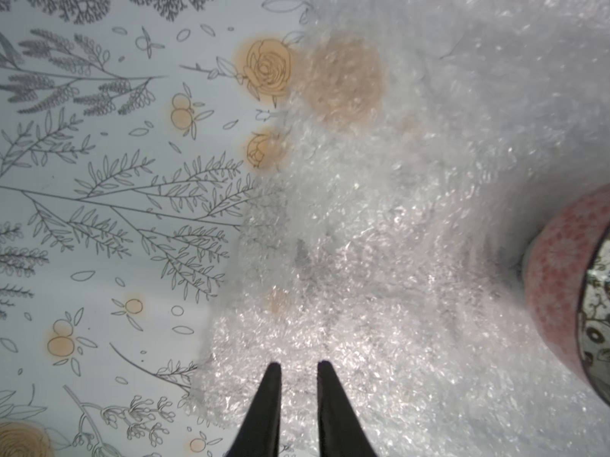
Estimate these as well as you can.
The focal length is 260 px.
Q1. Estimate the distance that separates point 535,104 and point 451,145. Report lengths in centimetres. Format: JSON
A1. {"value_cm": 6.0}

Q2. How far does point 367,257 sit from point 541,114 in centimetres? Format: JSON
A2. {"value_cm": 13.6}

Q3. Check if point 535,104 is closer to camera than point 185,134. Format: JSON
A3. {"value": false}

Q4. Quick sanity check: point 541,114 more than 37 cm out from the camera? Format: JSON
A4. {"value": false}

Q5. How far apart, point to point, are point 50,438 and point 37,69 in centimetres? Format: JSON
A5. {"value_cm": 18.1}

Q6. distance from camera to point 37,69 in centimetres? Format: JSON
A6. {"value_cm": 11.6}

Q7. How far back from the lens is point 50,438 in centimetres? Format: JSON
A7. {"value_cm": 13.8}

